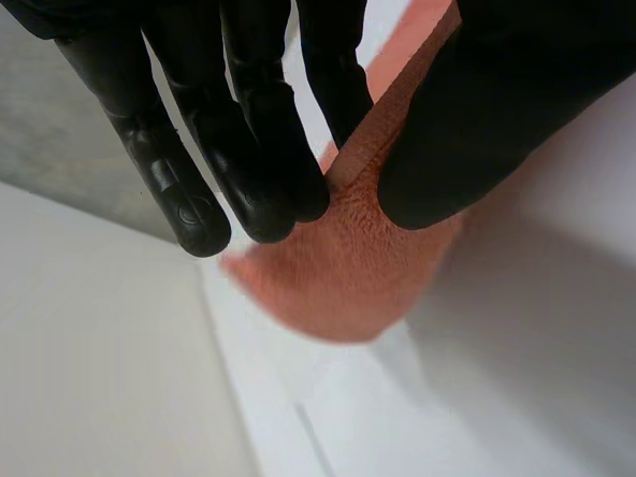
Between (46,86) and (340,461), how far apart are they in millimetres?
696

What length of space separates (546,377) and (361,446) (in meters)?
0.135

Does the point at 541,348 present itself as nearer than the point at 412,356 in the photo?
Yes

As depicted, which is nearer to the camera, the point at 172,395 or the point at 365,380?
the point at 365,380

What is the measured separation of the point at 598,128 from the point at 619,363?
127mm

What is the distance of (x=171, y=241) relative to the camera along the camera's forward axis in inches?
32.29

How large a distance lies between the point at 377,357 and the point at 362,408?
0.122 feet

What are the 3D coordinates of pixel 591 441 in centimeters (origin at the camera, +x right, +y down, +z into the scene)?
(12.1, 9.0, 18.4)

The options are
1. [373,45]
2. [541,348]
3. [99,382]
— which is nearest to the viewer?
[541,348]

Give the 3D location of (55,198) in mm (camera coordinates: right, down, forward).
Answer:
(-453, -70, 721)

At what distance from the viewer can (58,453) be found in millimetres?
328

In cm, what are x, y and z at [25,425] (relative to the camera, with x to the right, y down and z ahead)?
(-23.9, 15.3, 33.6)

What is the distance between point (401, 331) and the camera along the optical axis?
11.31 inches

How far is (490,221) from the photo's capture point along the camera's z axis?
259 millimetres

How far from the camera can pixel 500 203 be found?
0.849 feet

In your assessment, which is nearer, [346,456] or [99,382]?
[346,456]

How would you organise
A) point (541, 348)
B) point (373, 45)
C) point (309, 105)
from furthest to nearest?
point (309, 105), point (373, 45), point (541, 348)

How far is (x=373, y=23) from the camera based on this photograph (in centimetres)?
50.8

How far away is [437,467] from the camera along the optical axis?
0.765 ft

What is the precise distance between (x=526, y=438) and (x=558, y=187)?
135 millimetres

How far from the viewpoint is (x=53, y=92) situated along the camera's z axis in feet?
2.183

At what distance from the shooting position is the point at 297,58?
0.706 m

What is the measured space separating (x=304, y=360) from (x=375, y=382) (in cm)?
9.9
